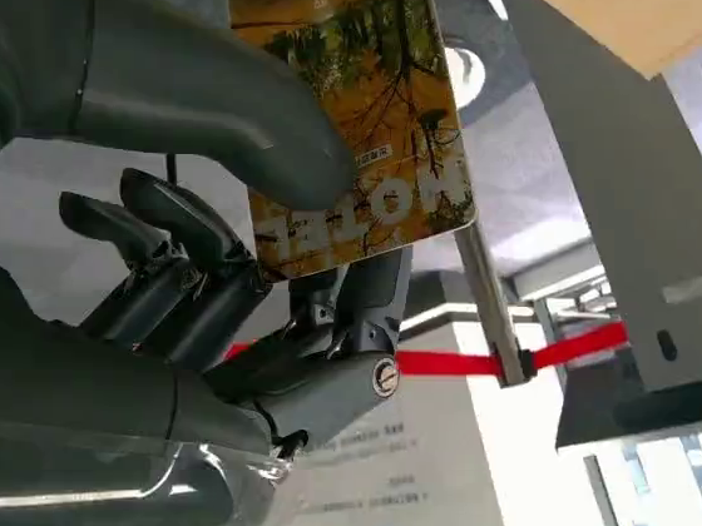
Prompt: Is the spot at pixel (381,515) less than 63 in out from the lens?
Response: nope

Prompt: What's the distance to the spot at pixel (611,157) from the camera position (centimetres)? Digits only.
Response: 94.5

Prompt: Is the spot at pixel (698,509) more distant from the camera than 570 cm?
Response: nope

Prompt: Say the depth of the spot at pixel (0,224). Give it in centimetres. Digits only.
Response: 171.7

